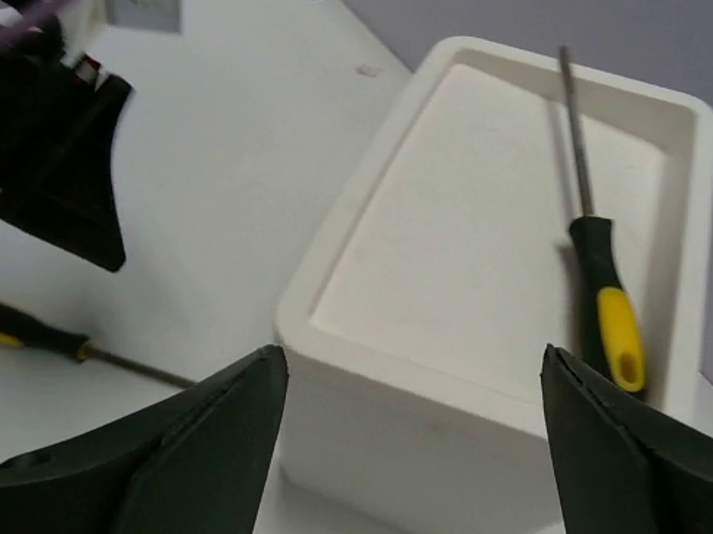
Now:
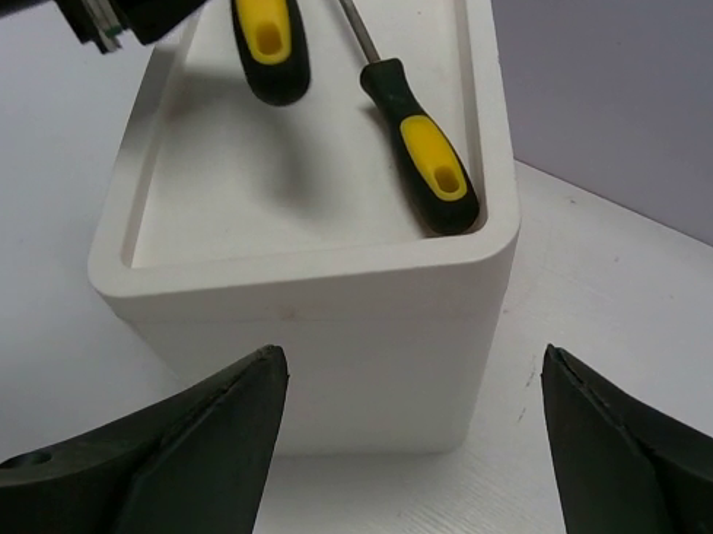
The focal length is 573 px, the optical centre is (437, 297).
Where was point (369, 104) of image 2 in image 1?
[566, 245]
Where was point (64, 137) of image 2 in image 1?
[235, 103]
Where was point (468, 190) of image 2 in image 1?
[645, 385]
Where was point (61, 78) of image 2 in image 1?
[253, 47]
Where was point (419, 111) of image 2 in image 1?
[616, 282]
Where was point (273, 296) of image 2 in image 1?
[431, 410]
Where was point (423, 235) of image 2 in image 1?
hidden
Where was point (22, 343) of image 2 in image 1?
[128, 281]
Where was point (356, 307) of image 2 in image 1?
[497, 447]
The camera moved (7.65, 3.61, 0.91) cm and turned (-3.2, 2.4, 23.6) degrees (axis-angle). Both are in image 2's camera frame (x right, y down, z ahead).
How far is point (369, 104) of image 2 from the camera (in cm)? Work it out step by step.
Same point in image 1: (566, 245)
Lens distortion: small
Without the rotation = (566, 245) rotated by (3.2, -2.4, -23.6) degrees = (505, 171)
Disparity in x = 505 - 369 = 136 px
Pixels from centre = 505 - 437 = 68 px
Depth = (focal length * move right - pixels from centre * move ahead) / disparity = (573 * 7.65 - 68 * 0.91) / 136 = (4383.45 - 61.88) / 136 = 4321.57 / 136 = 31.8 cm
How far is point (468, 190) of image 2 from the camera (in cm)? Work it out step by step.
Same point in image 1: (645, 385)
Lens distortion: small
Without the rotation = (645, 385) rotated by (3.2, -2.4, -23.6) degrees = (629, 268)
Disparity in x = 629 - 468 = 161 px
Pixels from centre = 629 - 437 = 192 px
Depth = (focal length * move right - pixels from centre * move ahead) / disparity = (573 * 7.65 - 192 * 0.91) / 161 = (4383.45 - 174.72) / 161 = 4208.73 / 161 = 26.1 cm
